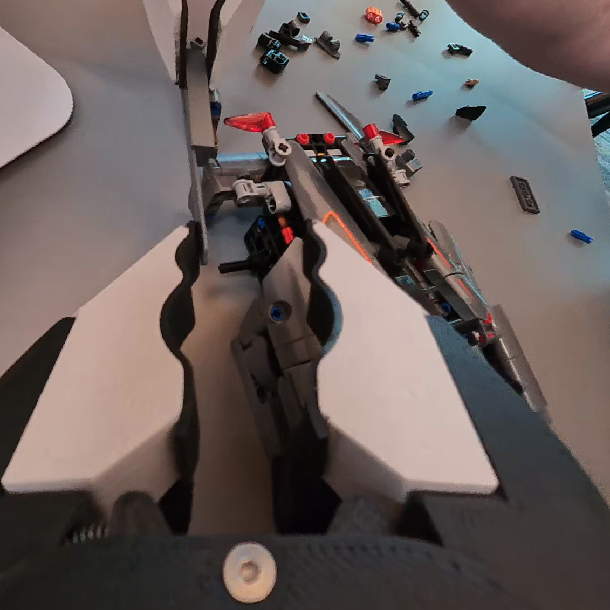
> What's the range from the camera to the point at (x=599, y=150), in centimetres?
238.1 centimetres
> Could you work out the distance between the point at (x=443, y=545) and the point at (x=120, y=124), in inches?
8.8 inches
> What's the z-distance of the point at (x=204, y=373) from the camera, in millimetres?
184 millimetres
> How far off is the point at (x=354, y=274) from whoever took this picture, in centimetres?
10.8 centimetres
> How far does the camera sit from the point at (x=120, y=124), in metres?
0.209 metres
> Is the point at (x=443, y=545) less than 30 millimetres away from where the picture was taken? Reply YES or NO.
NO
